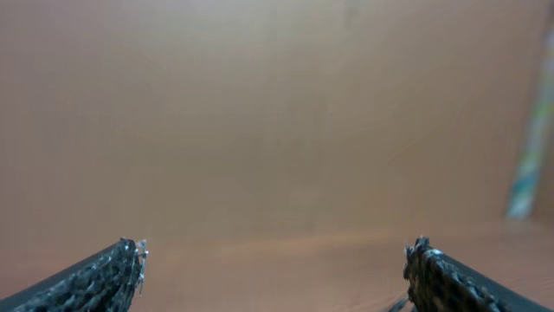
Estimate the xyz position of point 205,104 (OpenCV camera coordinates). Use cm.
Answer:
(-15.3, -10.9, 59.4)

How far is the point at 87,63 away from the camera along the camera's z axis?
525 millimetres

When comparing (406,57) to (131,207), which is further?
(406,57)

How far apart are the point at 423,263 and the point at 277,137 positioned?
568 mm

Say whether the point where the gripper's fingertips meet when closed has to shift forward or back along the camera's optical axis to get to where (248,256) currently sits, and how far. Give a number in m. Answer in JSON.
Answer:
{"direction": "forward", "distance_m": 0.473}

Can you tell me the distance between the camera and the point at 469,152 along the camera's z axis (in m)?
0.818

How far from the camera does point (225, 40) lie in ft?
1.915

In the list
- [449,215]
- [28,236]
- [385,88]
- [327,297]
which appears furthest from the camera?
[449,215]

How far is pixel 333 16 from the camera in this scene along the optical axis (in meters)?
0.637

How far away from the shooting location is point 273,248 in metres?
0.609

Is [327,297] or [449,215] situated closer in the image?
[327,297]

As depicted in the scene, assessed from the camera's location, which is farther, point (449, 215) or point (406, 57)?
point (449, 215)

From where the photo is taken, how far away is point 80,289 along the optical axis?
0.225 ft

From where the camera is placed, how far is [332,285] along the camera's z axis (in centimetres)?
48.9

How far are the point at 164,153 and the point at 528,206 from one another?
1.110 metres

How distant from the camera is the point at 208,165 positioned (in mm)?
617

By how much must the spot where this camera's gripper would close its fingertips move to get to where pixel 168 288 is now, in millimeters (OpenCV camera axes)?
(-180, 183, 365)

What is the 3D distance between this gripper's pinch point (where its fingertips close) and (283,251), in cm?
53.1

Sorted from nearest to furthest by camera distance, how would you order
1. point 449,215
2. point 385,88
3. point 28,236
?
point 28,236 < point 385,88 < point 449,215

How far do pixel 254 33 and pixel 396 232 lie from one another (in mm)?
585

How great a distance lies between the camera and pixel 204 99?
592 mm

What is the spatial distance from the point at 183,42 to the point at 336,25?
34.2 centimetres

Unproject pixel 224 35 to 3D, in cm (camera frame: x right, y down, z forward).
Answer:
(-11.1, -24.9, 58.2)

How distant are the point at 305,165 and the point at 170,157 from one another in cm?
30.6

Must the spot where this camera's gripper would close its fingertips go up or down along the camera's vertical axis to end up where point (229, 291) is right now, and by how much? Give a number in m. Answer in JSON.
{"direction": "down", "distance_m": 0.189}

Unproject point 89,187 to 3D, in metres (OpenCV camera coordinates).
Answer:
(-0.377, 0.063, 0.559)

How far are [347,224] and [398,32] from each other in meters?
0.502
